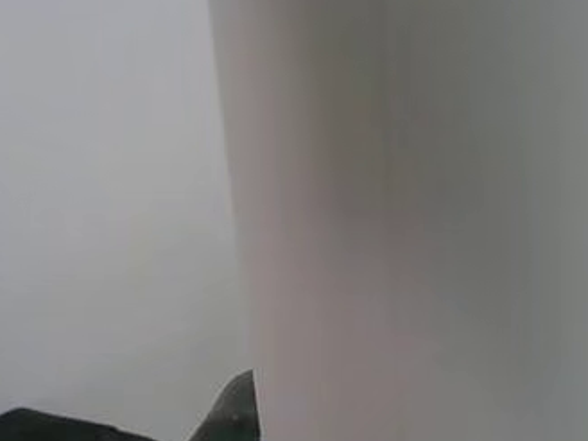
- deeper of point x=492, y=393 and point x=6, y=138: point x=6, y=138
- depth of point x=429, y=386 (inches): 2.1
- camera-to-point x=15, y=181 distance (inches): 24.3
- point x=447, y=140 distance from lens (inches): 2.2
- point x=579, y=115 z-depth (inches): 2.2
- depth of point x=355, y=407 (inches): 2.1
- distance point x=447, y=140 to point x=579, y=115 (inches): 0.4
